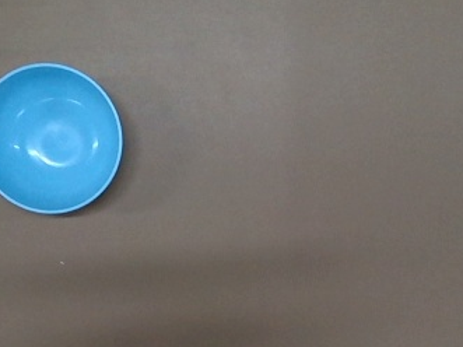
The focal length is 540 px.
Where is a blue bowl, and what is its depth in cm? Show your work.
Pixel: (46, 126)
Edge pixels: (48, 63), (48, 213)
Apparent size = 213 − 63 = 150 px
Actual size ≈ 13.9 cm
Distance from the camera = focal length × actual size / apparent size = 540 × 13.9 / 150 = 50.0 cm
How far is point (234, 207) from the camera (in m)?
0.558
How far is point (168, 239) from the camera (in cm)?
56.3
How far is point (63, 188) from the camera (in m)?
0.540
